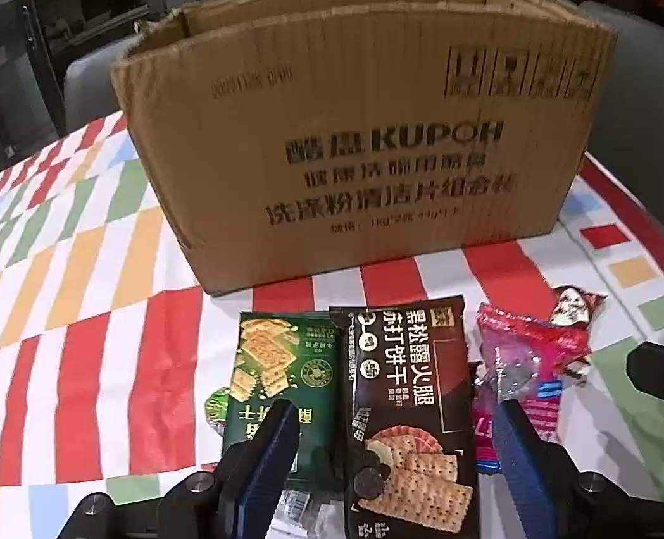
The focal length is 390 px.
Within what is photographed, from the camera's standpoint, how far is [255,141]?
15.9 centimetres

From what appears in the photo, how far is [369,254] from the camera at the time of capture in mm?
226

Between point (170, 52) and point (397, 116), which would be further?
point (397, 116)

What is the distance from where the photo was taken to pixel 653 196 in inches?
18.89

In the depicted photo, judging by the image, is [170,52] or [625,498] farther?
[170,52]

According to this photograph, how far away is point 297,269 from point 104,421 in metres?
0.146

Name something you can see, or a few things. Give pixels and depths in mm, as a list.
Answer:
- small dark red pack (575, 305): 175 mm
- green cracker pack (280, 365): 164 mm
- open cardboard box (363, 143): 167 mm
- pink pack (518, 365): 148 mm
- black cracker pack (407, 422): 142 mm

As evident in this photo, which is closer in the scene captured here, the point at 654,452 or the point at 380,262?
the point at 654,452

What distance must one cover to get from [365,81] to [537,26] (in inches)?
3.08

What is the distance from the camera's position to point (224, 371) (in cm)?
19.8

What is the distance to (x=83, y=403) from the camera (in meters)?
0.193

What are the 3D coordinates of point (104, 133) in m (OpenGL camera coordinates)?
(-0.340, 0.203, -0.477)

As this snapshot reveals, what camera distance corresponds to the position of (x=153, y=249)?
0.275 m

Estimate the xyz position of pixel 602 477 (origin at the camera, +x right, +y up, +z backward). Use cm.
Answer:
(5.9, -4.6, -6.1)

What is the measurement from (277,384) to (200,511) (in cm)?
9.0

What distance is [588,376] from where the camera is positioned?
16.5cm

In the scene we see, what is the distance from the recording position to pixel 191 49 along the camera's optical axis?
123mm

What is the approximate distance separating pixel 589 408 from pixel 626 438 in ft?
0.088
